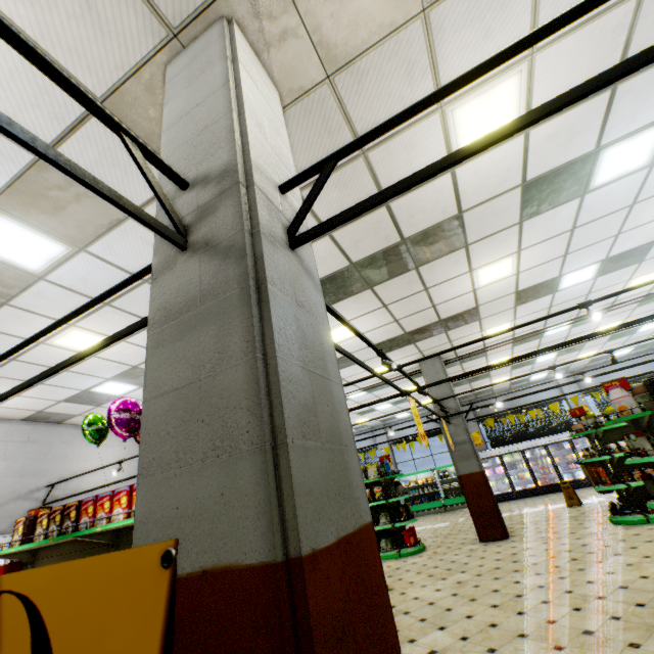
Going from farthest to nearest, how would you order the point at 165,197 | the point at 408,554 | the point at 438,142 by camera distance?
the point at 408,554
the point at 438,142
the point at 165,197

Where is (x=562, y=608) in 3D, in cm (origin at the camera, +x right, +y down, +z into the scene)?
(285, 340, 395)

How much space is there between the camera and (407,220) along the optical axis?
4.78m

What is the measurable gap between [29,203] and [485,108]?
16.3 ft

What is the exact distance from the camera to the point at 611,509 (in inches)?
293

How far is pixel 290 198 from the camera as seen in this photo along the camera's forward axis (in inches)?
82.6

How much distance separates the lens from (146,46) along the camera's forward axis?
2.54 meters

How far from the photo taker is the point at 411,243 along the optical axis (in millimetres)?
5270

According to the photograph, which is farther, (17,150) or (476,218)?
(476,218)

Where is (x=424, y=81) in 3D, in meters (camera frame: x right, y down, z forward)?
(0.94, -2.36, 3.15)

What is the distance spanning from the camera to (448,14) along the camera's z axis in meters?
2.72

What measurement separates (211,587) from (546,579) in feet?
20.4

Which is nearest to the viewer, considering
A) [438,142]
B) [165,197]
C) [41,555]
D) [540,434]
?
[165,197]

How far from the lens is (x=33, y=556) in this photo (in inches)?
214

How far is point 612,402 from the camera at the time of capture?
5203 mm

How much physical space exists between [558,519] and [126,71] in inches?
494

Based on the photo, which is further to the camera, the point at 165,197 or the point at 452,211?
the point at 452,211

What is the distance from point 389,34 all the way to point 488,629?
6256 millimetres

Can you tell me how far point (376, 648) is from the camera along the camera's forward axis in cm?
108

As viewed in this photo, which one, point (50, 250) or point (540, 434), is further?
point (540, 434)

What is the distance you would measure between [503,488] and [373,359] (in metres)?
11.9

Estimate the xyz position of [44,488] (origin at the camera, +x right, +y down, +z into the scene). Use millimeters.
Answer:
(-7405, 4245, 8570)

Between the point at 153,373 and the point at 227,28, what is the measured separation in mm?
2635
